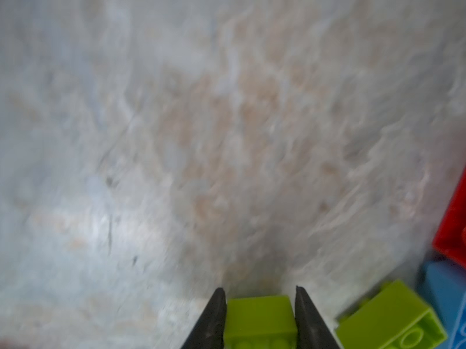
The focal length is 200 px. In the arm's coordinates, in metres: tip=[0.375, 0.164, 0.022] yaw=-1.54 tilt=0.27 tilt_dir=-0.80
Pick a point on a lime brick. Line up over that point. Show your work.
Lime brick: pixel (260, 317)
Where the gripper would land: (258, 296)
Offset right in the image ≈ -0.002 m
Offset up in the image ≈ 0.002 m
Image right, in the arm's axes = (cos(yaw), sin(yaw)) = (cos(-1.54), sin(-1.54)) = (0.031, -1.000)
Image up, in the arm's axes = (-sin(yaw), cos(yaw)) = (1.000, 0.031)
Move = offset right × image right + offset up × image up = -0.002 × (0.031, -1.000) + 0.002 × (1.000, 0.031) = (0.002, 0.002) m
Goal = tip + move = (0.375, 0.164) + (0.002, 0.002) = (0.377, 0.166) m
Distance to move = √(0.002² + 0.002²) = 0.003 m
Already lined up (within 0.02 m)? 0.003 < 0.02, so yes
